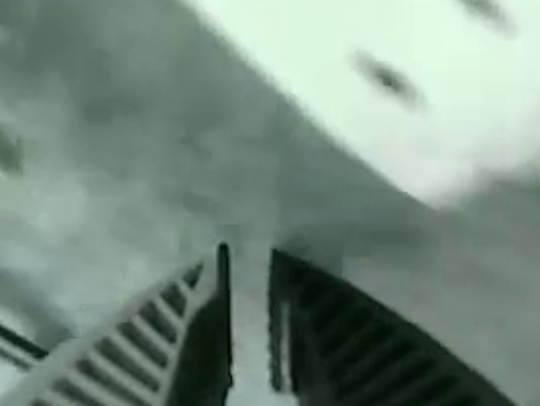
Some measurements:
- pixel 66,194 observed depth: 12.0 centimetres
- camera-to-pixel 457,247 distance: 12.0 centimetres
- pixel 9,345 depth beyond pixel 88,41: 2.0 centimetres
- pixel 15,364 distance from lens: 13.2 centimetres
- pixel 265,341 → pixel 88,41 length: 4.8 centimetres
- pixel 457,247 ↔ pixel 66,194 distance: 5.1 centimetres
- camera depth of pixel 373,366: 9.9 centimetres
